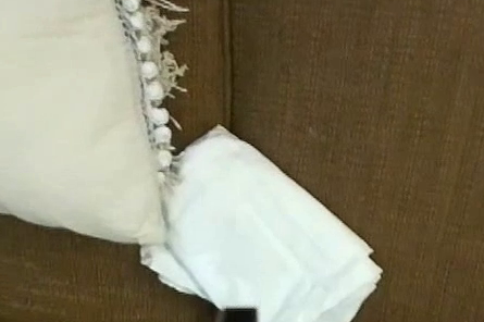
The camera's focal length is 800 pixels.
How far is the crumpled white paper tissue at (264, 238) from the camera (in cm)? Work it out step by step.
Physical size ≈ 13.0 cm
Edges: (216, 305), (303, 187)
Apparent size = √((303 - 216)² + (305 - 187)²) = 147 px
Depth = focal length × physical size / apparent size = 800 × 13.0 / 147 = 70.7 cm
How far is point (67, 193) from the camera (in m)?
0.608
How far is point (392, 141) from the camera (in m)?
0.655
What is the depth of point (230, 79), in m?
0.672
